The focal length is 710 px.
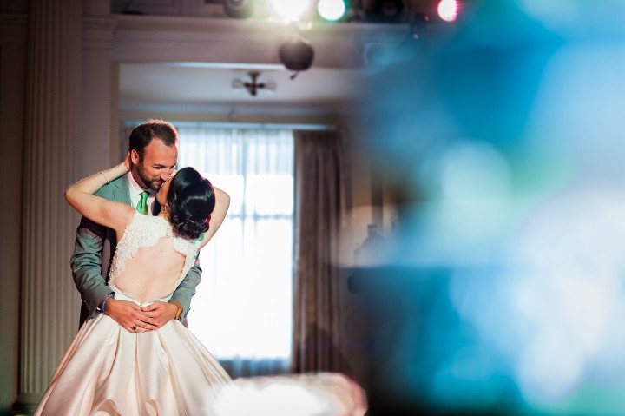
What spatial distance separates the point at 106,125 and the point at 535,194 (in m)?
2.93

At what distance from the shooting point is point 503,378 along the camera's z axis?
4.82 meters

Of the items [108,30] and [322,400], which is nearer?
[322,400]

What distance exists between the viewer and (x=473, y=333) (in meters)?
5.09

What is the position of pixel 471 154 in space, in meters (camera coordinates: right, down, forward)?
(1.18, -0.40, 5.23)

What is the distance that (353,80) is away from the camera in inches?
272

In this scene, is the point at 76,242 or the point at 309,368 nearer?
the point at 76,242

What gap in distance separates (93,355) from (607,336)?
3.07 metres

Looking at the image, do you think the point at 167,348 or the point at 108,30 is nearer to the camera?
the point at 167,348

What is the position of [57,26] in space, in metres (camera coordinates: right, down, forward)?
(-1.70, -1.21, 4.73)

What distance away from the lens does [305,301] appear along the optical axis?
792 centimetres

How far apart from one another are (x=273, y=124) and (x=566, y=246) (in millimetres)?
4420

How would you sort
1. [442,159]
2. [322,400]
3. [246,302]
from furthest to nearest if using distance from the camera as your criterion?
[246,302]
[442,159]
[322,400]

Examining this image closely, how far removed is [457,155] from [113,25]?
2.74 meters

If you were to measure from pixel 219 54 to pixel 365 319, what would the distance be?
3.35m

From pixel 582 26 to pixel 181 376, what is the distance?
3255 millimetres

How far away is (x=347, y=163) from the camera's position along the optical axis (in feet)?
26.6

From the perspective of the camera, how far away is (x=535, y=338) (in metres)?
4.55

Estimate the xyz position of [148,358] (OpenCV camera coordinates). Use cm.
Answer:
(-49, 45, 213)

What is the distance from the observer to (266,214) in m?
7.95

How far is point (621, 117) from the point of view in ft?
12.9

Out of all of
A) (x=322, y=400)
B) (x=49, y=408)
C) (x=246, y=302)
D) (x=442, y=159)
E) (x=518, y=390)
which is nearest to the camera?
(x=49, y=408)

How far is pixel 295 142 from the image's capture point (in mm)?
8062
